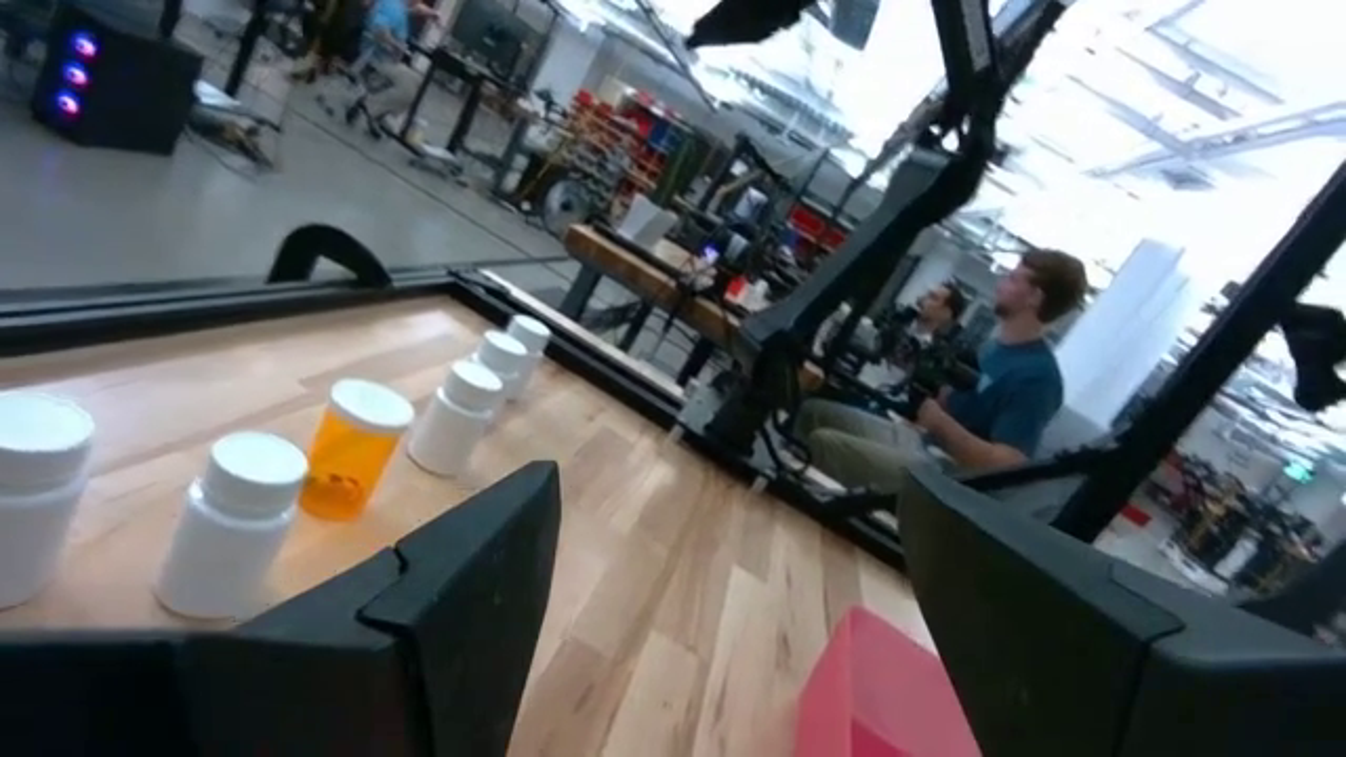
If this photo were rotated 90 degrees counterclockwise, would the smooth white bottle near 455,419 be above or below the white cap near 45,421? Above
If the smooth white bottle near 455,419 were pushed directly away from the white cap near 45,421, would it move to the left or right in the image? Right
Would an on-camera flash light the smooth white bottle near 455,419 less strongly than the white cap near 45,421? Yes
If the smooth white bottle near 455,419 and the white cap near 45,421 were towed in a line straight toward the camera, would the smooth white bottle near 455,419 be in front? No
